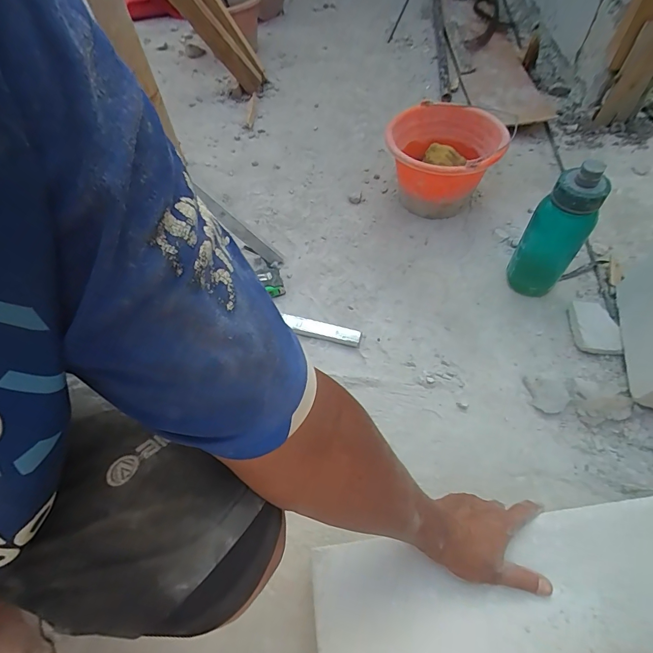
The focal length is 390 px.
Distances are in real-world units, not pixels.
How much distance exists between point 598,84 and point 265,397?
145.3 centimetres

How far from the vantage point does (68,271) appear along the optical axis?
0.135 metres

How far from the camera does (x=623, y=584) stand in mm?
428

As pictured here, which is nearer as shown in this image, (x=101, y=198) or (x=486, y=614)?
(x=101, y=198)

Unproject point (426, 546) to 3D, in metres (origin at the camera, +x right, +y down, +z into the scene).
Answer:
(0.102, 0.224, 0.396)

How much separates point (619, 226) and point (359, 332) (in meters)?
0.658

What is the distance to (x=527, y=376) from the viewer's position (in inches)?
26.52

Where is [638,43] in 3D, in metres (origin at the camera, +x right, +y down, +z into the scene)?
(0.802, -0.727, 0.994)

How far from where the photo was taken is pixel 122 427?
0.908ft

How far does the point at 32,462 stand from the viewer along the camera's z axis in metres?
0.183

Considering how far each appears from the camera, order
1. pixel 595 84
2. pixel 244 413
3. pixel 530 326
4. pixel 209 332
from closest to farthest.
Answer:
pixel 209 332, pixel 244 413, pixel 530 326, pixel 595 84

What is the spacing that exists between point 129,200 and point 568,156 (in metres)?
1.316

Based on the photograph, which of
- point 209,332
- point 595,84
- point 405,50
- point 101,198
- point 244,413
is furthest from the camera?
point 405,50

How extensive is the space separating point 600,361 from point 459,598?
48.9 centimetres

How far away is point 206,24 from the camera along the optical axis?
47.17 inches

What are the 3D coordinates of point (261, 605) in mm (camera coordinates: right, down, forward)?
(-87, 371, 515)

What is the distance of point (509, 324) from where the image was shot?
0.749 metres

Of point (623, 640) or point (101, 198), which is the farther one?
point (623, 640)

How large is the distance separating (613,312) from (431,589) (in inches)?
24.54

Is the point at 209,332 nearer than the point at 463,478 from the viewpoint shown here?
Yes

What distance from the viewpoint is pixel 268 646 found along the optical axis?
49.2 cm

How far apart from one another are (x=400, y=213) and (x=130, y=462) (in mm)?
821

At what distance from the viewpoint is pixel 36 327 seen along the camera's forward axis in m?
0.141
